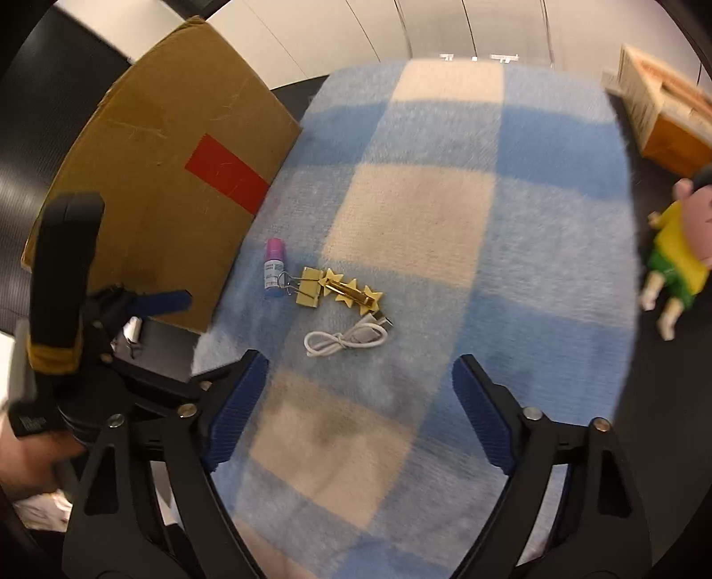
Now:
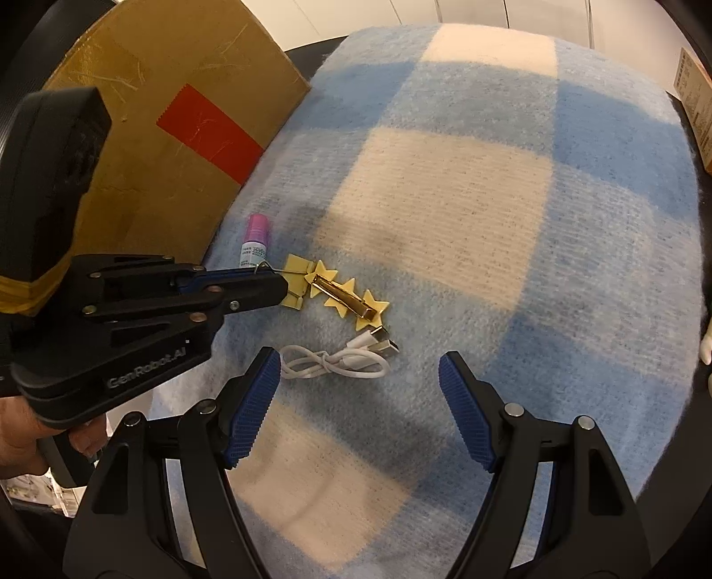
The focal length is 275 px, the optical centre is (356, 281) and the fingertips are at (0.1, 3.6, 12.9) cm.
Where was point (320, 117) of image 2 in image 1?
[314, 156]
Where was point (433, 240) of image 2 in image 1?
[409, 246]
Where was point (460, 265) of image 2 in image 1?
[429, 260]
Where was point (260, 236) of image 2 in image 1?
[278, 255]
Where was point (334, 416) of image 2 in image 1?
[350, 382]
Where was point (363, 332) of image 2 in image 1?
[366, 315]
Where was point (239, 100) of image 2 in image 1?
[247, 145]
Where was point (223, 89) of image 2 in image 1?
[234, 136]
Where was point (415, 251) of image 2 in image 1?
[397, 255]
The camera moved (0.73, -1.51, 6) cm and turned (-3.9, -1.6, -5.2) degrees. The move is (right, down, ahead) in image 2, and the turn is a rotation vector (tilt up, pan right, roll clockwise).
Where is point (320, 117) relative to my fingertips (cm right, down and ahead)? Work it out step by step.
In image 1: (314, 156)
Lens distortion: too large to triangulate
Depth by eye ≈ 21.9 cm
Right of the camera ≈ -3.4 cm
Down from the camera ≈ -15.1 cm
Offset = (right, down, depth) - fingertips = (-3.4, -15.1, 21.9) - (0.1, 3.6, 12.9) = (-3.5, -18.7, 9.0) cm
Between the fingers? no
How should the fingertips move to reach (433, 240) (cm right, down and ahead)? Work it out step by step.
In image 1: (409, 246)
Lens distortion: too large to triangulate
Depth by eye ≈ 14.6 cm
Right of the camera ≈ 4.2 cm
Down from the camera ≈ -2.3 cm
Offset = (right, down, depth) - fingertips = (4.2, -2.3, 14.6) - (0.1, 3.6, 12.9) = (4.1, -5.9, 1.7) cm
Between the fingers? no
